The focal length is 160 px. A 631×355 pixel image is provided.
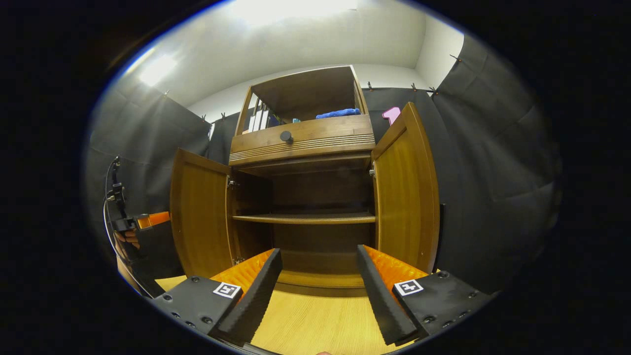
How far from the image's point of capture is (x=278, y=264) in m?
0.134

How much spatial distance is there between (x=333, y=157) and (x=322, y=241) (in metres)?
0.529

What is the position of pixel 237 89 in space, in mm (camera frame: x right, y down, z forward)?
(-992, -1303, 1495)

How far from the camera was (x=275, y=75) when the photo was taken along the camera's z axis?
155.6 cm

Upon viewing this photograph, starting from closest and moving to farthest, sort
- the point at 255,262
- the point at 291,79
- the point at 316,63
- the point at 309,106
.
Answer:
the point at 255,262 → the point at 291,79 → the point at 309,106 → the point at 316,63

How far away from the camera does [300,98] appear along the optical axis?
943 mm

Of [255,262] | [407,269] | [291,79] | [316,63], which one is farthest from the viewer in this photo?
[316,63]

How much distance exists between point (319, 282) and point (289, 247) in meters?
0.296

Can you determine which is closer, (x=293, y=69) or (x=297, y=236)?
(x=297, y=236)

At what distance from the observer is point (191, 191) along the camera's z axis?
41.5cm

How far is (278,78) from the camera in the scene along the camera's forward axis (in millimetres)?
742

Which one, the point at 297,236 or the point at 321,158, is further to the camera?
the point at 297,236

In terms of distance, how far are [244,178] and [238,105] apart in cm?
126.0

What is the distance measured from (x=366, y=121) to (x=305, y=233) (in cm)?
70.8

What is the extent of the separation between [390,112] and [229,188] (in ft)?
3.856

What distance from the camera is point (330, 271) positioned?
0.753m

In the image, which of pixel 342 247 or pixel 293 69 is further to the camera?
pixel 293 69

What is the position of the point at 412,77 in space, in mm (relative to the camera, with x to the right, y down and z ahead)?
(1067, -1310, 1142)

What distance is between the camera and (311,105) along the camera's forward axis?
3.320 feet

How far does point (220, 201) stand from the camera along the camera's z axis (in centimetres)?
54.7

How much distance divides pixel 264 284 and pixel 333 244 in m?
0.783

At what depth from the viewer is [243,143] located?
0.654 meters

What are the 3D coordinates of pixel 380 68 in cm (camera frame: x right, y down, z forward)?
(73.0, -145.1, 124.7)
